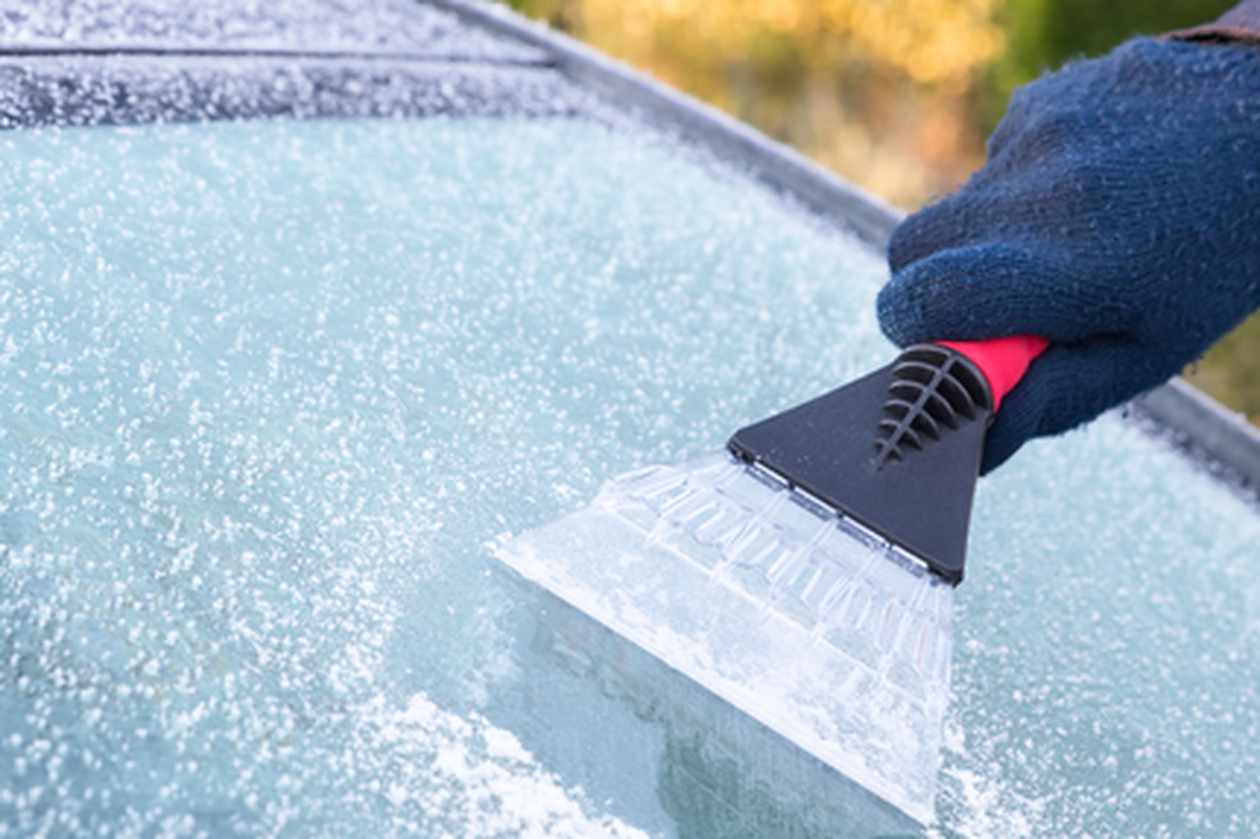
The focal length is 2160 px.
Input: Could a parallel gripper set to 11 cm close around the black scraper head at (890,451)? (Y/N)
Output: Y
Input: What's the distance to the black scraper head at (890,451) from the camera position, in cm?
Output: 45.5 cm
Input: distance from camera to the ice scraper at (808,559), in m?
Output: 0.448 m
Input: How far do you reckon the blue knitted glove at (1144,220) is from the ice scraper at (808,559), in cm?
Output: 12.1 cm
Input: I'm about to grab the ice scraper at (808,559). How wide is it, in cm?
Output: 10.2 cm
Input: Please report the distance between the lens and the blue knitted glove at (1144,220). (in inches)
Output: 19.6 in
